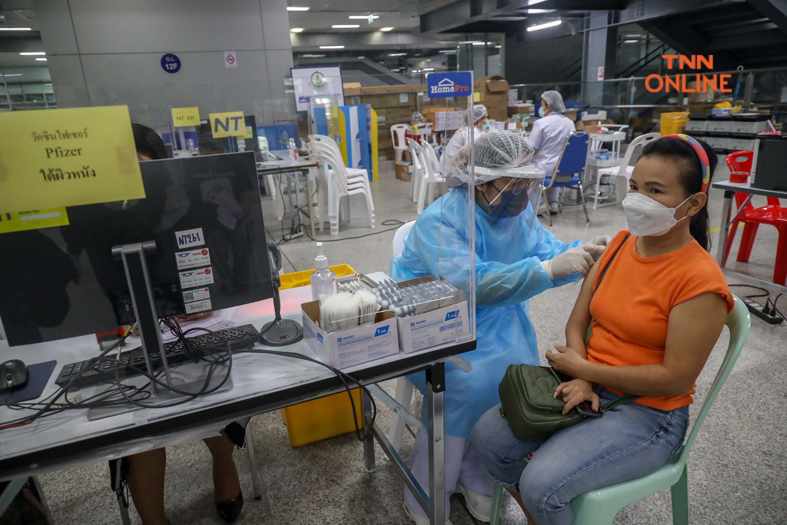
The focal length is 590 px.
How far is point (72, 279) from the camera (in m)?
1.02
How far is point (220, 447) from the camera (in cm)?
148.7
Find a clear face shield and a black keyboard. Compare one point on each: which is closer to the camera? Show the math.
Clear face shield: pixel (511, 194), depth: about 141.9 cm
Black keyboard: pixel (171, 349), depth: about 117.0 cm
Comparison: 117.0 < 141.9
Answer: black keyboard
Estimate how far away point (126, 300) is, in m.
1.06
